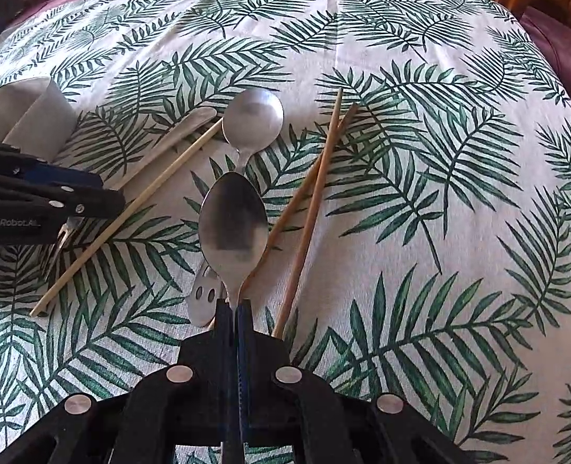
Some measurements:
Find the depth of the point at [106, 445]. about 5.8 cm
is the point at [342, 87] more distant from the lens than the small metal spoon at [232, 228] yes
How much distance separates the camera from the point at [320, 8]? about 32.1 cm
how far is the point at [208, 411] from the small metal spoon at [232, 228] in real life about 7.9 cm
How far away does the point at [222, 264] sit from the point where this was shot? about 13.1 cm
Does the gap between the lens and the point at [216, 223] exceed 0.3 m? no
